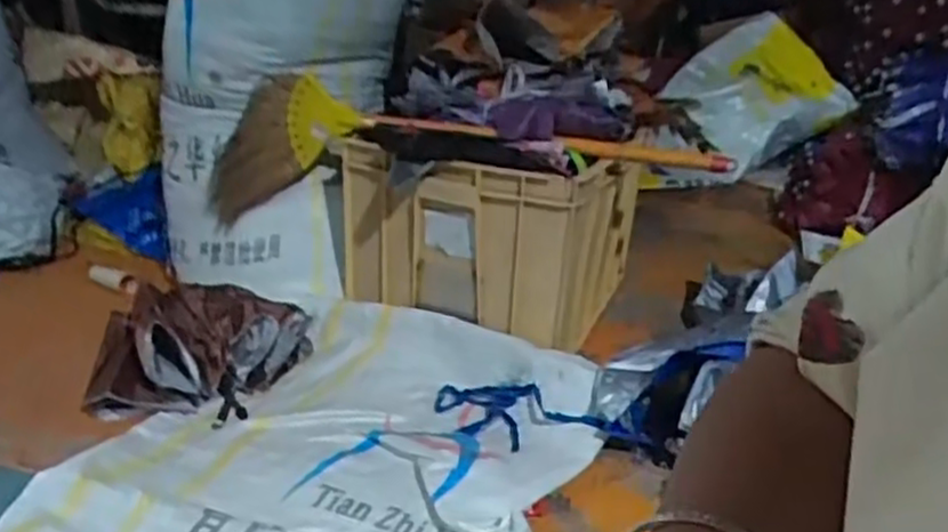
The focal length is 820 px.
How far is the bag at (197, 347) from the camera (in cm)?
130.4
